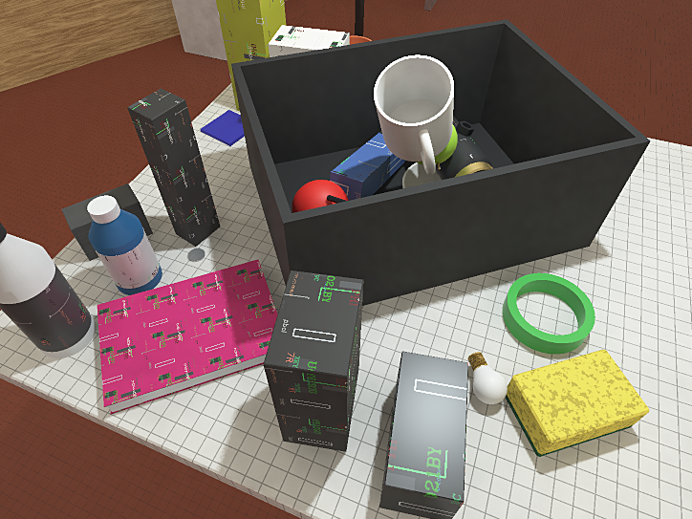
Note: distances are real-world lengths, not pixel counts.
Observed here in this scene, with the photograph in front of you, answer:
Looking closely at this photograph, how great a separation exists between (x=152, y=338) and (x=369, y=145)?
38.3 centimetres

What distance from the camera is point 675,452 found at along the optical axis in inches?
19.20

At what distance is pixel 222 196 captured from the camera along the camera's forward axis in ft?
2.354

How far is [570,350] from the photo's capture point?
1.818 ft

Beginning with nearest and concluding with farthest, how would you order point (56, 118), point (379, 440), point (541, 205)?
point (379, 440) < point (541, 205) < point (56, 118)

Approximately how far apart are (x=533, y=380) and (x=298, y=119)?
0.468 m

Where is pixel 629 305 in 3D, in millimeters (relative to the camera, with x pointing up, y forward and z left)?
(-55, 598, -340)

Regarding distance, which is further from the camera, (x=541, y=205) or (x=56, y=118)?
(x=56, y=118)

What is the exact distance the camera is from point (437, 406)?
1.444ft

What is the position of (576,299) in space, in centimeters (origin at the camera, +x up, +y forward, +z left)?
(-4.7, 58.0, -27.0)

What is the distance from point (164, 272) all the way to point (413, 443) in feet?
1.254

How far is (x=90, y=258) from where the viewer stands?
24.99 inches

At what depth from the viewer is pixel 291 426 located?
1.495ft

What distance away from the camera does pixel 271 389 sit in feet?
1.306

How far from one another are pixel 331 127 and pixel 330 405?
46.5 cm

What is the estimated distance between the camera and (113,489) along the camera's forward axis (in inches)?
47.67

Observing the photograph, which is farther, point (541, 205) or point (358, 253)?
point (541, 205)

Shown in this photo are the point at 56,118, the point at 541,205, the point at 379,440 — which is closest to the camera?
the point at 379,440

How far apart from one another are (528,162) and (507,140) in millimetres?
282

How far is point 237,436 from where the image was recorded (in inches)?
19.44

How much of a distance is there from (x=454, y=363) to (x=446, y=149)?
268 mm

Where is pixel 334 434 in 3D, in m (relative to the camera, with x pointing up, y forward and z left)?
(-0.161, 0.453, 0.011)
